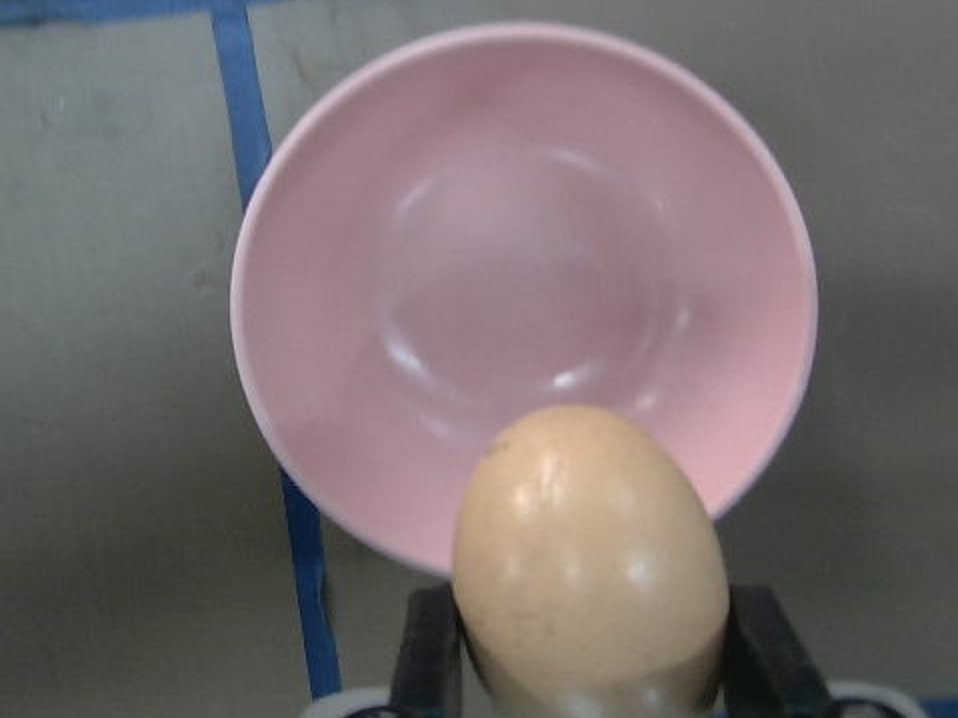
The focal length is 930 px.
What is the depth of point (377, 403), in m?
0.263
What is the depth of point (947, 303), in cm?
28.8
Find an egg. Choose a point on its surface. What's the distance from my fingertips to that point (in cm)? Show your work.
Where the fingertips would meet: pixel (588, 641), depth ≈ 16.0 cm
Egg: pixel (589, 565), depth ≈ 13.5 cm
Ahead = object depth - fingertip depth = 13.5 - 16.0 = -2.5 cm
Right of the fingertips ≈ -0.2 cm
Down from the fingertips ≈ -2.0 cm
Total distance = sqrt(ahead^2 + right^2 + down^2) = sqrt((-2.5)^2 + (-0.2)^2 + (-2.0)^2) = 3.2 cm
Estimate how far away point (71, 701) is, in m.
0.318
